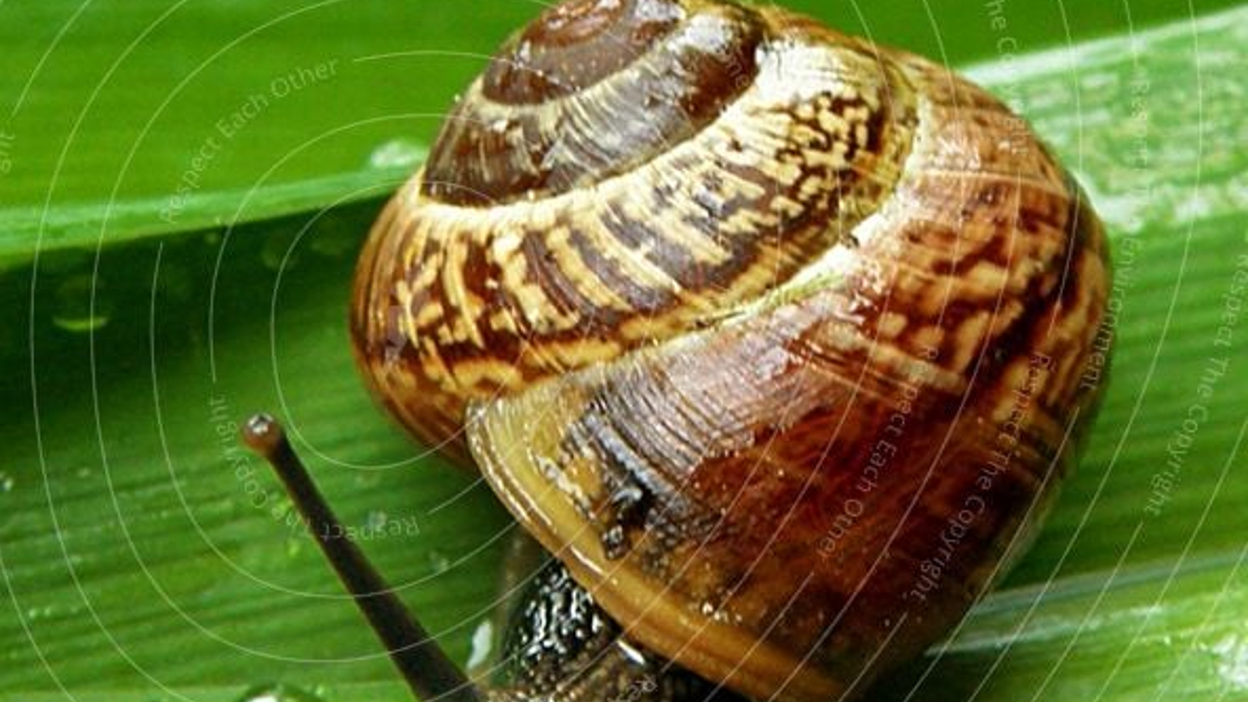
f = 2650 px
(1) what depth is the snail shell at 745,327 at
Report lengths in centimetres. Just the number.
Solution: 6.7
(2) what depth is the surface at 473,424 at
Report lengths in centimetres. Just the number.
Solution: 7.0
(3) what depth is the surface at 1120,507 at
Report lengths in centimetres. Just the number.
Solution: 7.3
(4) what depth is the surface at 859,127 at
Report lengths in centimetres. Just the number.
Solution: 6.9
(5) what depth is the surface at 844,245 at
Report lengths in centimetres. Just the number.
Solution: 6.8
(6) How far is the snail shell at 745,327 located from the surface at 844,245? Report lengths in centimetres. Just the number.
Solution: 0.3
